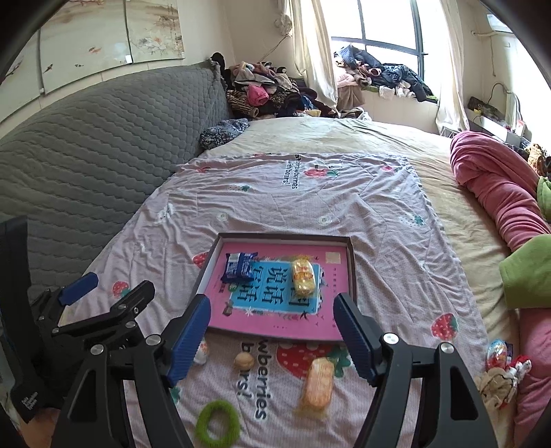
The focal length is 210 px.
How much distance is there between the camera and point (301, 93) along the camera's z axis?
1.67 meters

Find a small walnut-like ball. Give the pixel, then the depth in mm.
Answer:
[243, 362], 293 mm

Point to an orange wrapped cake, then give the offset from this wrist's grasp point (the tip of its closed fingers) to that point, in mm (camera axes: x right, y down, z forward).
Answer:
(318,383), offset (62, 166, 118)

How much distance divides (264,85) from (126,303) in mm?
1900

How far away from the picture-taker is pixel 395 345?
7.6 centimetres

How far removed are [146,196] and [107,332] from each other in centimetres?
85.9

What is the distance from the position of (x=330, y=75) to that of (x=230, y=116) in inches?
50.75

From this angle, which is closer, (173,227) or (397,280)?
(397,280)

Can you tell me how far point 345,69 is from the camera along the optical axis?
1778 millimetres

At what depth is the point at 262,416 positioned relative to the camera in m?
0.23

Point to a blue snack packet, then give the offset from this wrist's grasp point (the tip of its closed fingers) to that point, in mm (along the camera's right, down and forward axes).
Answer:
(239, 266), offset (-71, 15, 296)

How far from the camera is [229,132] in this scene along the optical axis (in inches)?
44.10

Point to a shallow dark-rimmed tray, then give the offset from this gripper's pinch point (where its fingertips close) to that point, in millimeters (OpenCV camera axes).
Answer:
[352, 262], offset (155, 7, 272)

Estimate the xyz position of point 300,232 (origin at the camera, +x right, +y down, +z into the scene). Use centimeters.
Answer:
(6.1, -2.1, 48.9)

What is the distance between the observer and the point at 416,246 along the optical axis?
0.42 metres

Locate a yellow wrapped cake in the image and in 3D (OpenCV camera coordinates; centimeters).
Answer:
(304, 277), at (5.6, 6.7, 38.4)

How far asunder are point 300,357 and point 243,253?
0.793 feet

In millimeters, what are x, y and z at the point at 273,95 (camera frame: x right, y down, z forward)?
(2, -1207, 1463)

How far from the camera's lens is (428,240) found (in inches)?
16.70

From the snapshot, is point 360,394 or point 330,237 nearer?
point 360,394

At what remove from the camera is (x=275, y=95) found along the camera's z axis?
1.47 metres

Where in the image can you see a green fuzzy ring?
(217, 423)

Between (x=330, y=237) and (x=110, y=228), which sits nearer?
(x=330, y=237)
